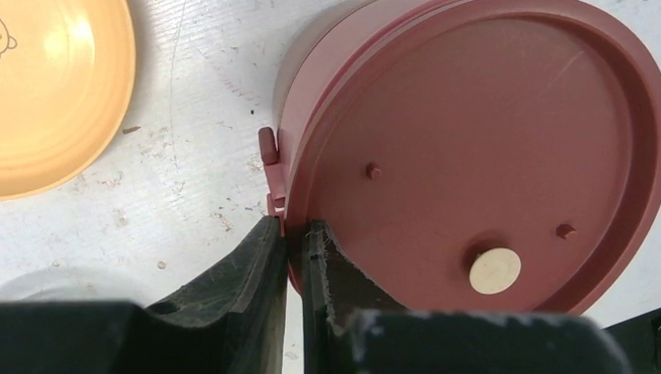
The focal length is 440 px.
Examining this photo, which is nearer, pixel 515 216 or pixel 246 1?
pixel 515 216

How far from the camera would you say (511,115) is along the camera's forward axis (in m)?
0.152

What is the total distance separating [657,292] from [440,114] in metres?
0.439

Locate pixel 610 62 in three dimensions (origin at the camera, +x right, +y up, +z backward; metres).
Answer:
(0.095, 0.043, -0.151)

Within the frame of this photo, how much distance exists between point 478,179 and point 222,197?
21.2cm

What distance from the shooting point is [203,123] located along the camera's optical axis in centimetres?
29.9

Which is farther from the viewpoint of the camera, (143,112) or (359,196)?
(143,112)

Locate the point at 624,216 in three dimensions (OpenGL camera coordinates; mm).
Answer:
(119, -12, -180)

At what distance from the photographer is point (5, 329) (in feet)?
0.103

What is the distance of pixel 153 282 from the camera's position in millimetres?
341

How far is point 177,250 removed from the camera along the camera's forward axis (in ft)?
1.096

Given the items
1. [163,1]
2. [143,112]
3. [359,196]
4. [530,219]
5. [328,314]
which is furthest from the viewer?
[143,112]

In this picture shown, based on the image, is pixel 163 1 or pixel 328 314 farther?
pixel 163 1

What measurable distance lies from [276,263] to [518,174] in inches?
3.93

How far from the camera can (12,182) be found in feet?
0.907

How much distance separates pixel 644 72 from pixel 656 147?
0.105 feet

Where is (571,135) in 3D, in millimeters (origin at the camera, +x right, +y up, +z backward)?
(88, 19, -162)

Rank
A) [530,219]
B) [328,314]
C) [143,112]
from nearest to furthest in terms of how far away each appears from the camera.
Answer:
[328,314], [530,219], [143,112]

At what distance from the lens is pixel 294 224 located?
139mm

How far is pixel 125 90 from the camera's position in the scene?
0.260 meters

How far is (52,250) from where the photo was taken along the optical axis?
31.5 cm

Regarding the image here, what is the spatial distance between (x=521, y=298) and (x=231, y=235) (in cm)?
21.7

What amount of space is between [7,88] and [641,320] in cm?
59.3
